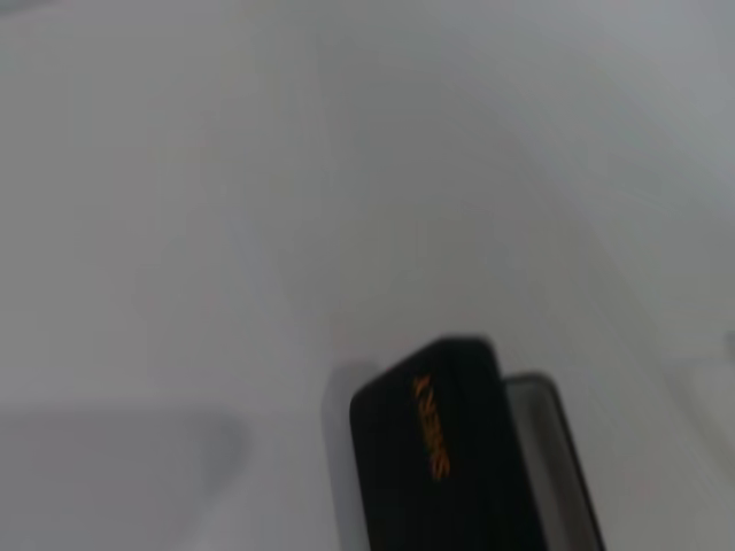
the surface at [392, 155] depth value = 32.3 cm
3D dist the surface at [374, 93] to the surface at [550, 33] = 10.1 cm
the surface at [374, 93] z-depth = 33.6 cm
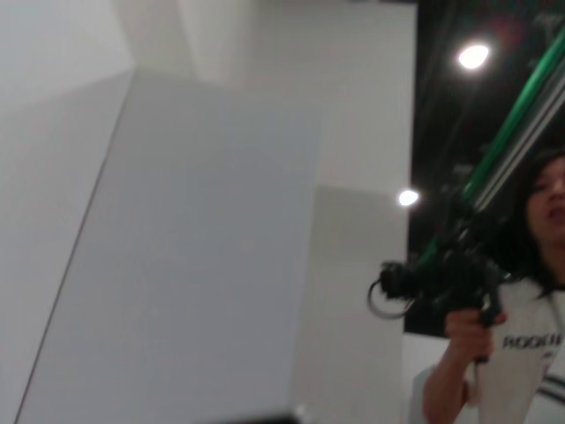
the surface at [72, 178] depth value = 84.1 cm
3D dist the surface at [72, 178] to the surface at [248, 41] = 172.5 cm
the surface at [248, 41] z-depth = 240.0 cm
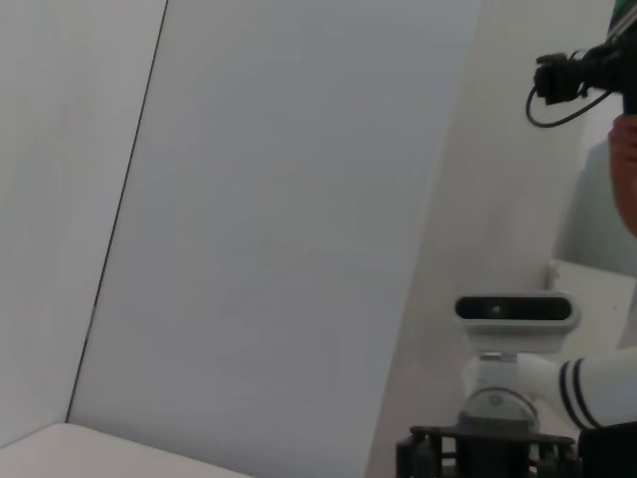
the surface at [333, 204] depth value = 85.5 cm
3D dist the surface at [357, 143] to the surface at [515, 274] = 93.7 cm
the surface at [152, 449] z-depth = 87.6 cm
